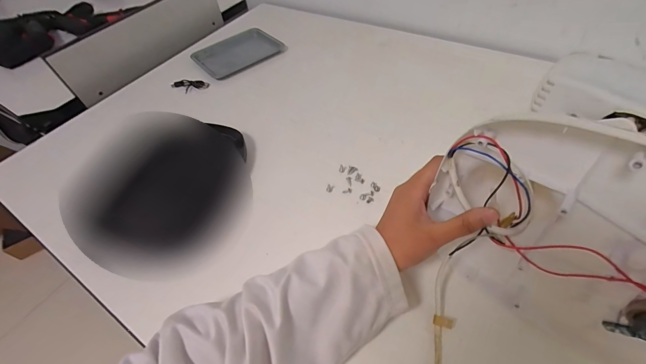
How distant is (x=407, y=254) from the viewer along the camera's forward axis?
0.871 feet

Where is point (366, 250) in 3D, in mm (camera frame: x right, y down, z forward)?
(39, 62, 273)

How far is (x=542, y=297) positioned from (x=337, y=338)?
0.198 meters

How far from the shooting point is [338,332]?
0.257 m

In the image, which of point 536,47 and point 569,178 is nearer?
point 569,178

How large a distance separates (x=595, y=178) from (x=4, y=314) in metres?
1.665

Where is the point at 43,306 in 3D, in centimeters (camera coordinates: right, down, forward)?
(-103.9, 46.0, 111.3)

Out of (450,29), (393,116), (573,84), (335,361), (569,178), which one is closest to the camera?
(569,178)

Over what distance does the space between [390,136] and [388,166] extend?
6.1 centimetres

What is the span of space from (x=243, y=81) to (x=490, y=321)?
529 millimetres

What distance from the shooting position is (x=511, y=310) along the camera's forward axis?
28.7cm

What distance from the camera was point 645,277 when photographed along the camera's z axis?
8.54 inches

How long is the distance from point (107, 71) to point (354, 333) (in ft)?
2.087

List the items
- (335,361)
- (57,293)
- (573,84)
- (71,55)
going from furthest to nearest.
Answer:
(57,293), (71,55), (573,84), (335,361)

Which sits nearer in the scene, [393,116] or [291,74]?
[393,116]

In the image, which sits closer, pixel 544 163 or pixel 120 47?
pixel 544 163

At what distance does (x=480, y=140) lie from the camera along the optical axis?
22.8 cm

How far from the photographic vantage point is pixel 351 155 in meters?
0.434

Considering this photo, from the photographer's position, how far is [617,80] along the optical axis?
1.143 ft

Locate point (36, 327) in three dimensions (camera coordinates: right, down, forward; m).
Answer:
(-1.037, 0.526, 1.085)

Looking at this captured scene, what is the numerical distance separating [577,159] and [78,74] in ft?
2.413

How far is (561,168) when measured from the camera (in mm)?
221

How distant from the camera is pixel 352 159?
43.0 centimetres
